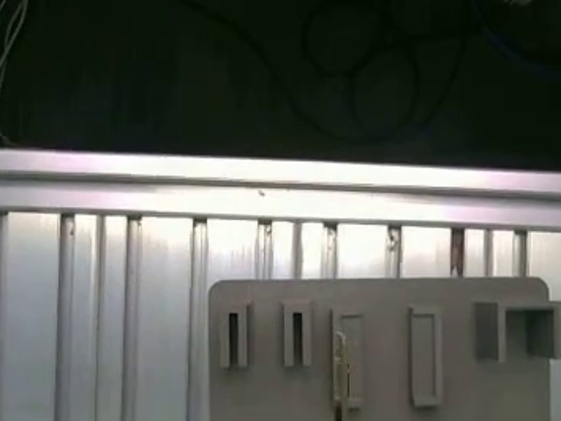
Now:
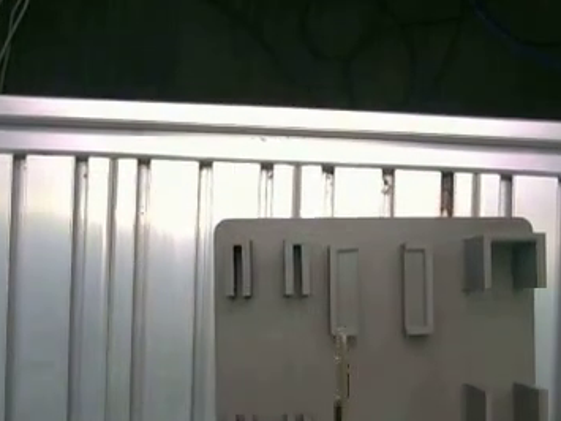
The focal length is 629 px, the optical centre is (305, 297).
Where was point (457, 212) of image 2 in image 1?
[468, 271]
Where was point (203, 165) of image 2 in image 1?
[197, 221]
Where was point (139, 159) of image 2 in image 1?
[129, 215]
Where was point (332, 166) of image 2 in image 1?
[335, 223]
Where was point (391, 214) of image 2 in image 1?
[397, 273]
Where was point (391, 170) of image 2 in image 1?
[397, 226]
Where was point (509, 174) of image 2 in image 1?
[524, 230]
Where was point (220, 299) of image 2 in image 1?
[215, 368]
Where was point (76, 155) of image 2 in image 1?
[62, 212]
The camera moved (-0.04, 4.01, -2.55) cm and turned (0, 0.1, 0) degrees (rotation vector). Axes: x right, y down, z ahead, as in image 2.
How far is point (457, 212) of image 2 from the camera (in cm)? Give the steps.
Same point in image 1: (468, 271)
Lens distortion: small
With the camera's turn undone = (468, 271) rotated by (0, -0.1, 0) degrees = (467, 271)
Parallax in y = 271 - 212 = 59 px
Pixels from centre = 271 - 297 = -26 px
Depth = (focal length · move down - pixels from centre · move ahead) / parallax = (629 · 4.01 - (-26) · (-2.55)) / 59 = (2522.29 - 66.3) / 59 = 2455.99 / 59 = 41.6 cm
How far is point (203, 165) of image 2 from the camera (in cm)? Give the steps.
Same point in image 1: (197, 221)
Lens distortion: small
With the camera's turn undone = (197, 221) rotated by (0, -0.1, 0) degrees = (196, 221)
Parallax in y = 221 - 165 = 56 px
Pixels from centre = 221 - 297 = -76 px
Depth = (focal length · move down - pixels from centre · move ahead) / parallax = (629 · 4.01 - (-76) · (-2.55)) / 56 = (2522.29 - 193.8) / 56 = 2328.49 / 56 = 41.6 cm
